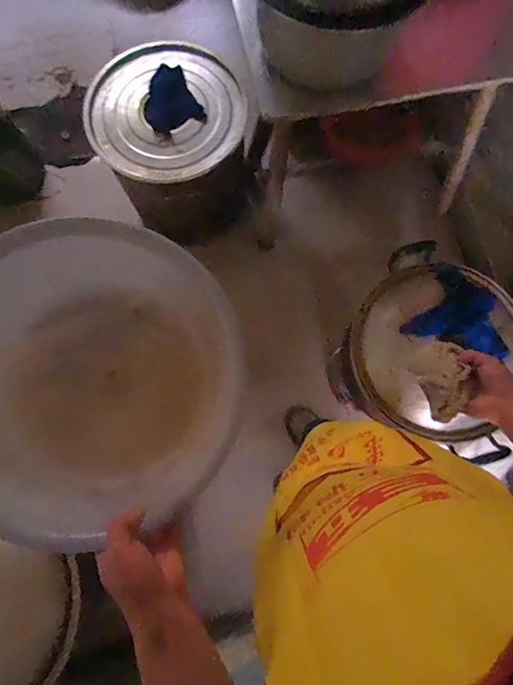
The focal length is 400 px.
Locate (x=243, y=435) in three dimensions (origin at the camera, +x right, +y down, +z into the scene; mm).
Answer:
(-45, 316, 1360)

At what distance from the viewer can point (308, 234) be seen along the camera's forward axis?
4.714ft

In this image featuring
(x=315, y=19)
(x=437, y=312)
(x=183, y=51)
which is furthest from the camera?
(x=183, y=51)

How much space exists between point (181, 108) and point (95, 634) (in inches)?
48.64

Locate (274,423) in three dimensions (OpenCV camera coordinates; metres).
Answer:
(0.063, 0.282, 1.385)

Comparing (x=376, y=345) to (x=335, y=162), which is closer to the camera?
(x=376, y=345)

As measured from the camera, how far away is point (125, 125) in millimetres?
1130

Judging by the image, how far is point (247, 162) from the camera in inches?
52.91

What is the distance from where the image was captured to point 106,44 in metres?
1.748

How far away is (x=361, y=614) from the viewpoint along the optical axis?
0.936ft

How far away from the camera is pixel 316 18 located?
0.692 metres

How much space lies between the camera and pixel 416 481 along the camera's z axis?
41.5 cm

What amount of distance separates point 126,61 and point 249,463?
4.333 feet

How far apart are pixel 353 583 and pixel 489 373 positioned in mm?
377

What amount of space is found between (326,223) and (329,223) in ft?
0.041

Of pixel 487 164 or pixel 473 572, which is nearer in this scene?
pixel 473 572

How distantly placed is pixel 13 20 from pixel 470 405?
2277 mm

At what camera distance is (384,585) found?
11.61 inches

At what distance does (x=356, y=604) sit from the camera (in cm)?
29.4

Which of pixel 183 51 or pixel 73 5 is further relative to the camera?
pixel 73 5

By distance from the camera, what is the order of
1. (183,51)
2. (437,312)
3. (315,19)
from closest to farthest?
(315,19) < (437,312) < (183,51)

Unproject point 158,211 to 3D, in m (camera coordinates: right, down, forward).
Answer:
(-0.346, -0.462, 1.406)

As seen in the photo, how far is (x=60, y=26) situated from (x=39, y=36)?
0.101m
